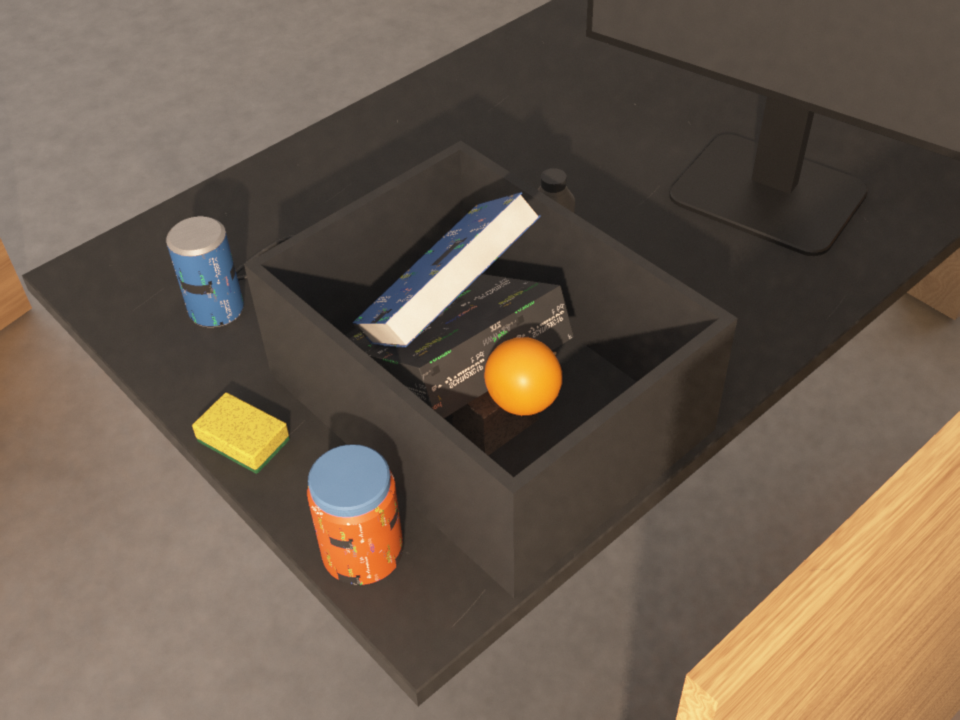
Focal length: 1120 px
Tell me the distance from the viewpoint to the book @ (445, 271).
[A] 0.46 m
[B] 1.05 m
[C] 0.70 m
B

depth check: the sponge @ (241, 432) vs the jar @ (355, 514), which is farther
[A] the jar
[B] the sponge
B

Depth of point (801, 28) from the viewer?
[A] 0.81 m
[B] 2.04 m
[C] 3.22 m
[D] 1.29 m
D

Which of the two, the can @ (205, 271) or point (481, 107), is further from the camera?
[A] the can @ (205, 271)
[B] point (481, 107)
B

I'm wondering how far the can @ (205, 271) is from the book @ (445, 271).
[A] 0.76 m
[B] 0.35 m
B

